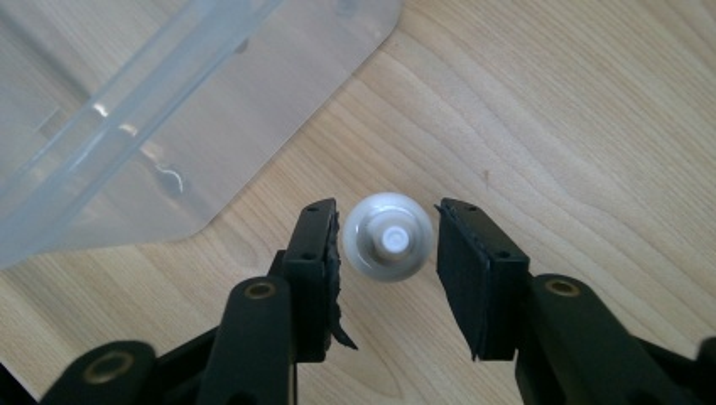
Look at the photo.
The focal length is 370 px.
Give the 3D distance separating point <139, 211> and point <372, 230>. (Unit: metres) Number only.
0.132
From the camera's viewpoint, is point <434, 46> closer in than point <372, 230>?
Nope.
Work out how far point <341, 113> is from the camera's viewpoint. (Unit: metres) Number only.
0.175
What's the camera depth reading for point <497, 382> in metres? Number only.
0.165
